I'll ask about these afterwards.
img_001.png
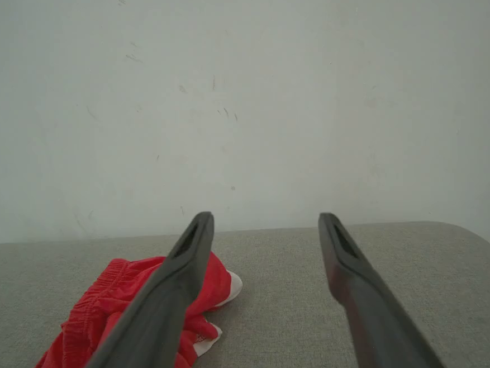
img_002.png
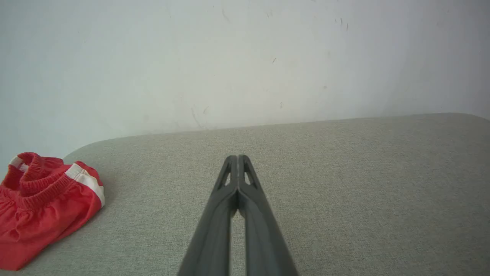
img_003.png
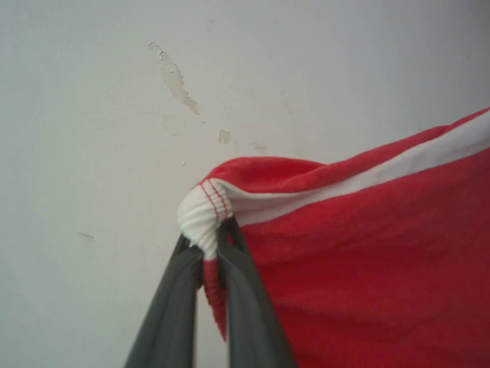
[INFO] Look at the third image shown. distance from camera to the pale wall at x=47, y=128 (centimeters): 24
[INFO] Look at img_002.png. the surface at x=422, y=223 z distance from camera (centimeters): 21
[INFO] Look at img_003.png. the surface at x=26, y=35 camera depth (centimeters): 23
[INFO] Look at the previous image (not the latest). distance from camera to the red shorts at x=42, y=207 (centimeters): 22
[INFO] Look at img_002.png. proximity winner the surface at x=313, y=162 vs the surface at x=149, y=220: surface at x=149, y=220
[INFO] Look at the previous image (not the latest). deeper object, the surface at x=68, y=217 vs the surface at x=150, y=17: surface at x=150, y=17
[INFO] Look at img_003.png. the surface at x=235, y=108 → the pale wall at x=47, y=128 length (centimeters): 22
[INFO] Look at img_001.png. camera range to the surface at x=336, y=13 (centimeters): 46
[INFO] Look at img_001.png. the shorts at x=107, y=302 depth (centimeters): 24
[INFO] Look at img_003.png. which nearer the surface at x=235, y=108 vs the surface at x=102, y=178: surface at x=102, y=178
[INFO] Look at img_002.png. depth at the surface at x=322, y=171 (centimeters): 29
